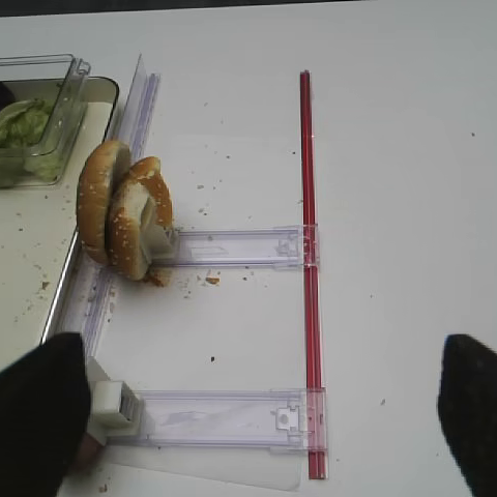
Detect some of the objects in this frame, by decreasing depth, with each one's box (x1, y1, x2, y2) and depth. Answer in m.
1. clear plastic strip: [117, 55, 159, 160]; 0.513 m
2. clear plastic strip: [154, 226, 317, 267]; 0.413 m
3. clear plastic strip: [82, 268, 113, 357]; 0.400 m
4. sesame seed bun: [76, 141, 130, 265]; 0.351 m
5. sesame seed bun: [108, 157, 173, 281]; 0.343 m
6. open-faced sandwich: [77, 141, 173, 285]; 0.339 m
7. clear plastic strip: [108, 389, 327, 451]; 0.330 m
8. red plastic strip: [300, 70, 326, 479]; 0.312 m
9. white plastic block: [92, 381, 133, 429]; 0.299 m

